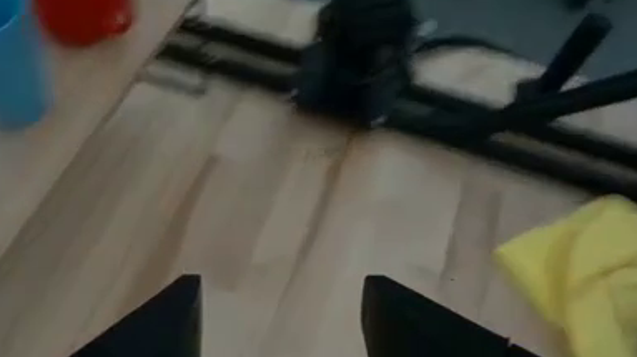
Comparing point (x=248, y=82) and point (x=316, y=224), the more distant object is point (x=248, y=82).
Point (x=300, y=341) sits 0.501 metres from the camera.
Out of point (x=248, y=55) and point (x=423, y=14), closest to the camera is point (x=248, y=55).
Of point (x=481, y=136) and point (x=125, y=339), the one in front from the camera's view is point (x=125, y=339).
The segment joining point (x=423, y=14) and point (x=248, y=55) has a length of 1.646 metres.
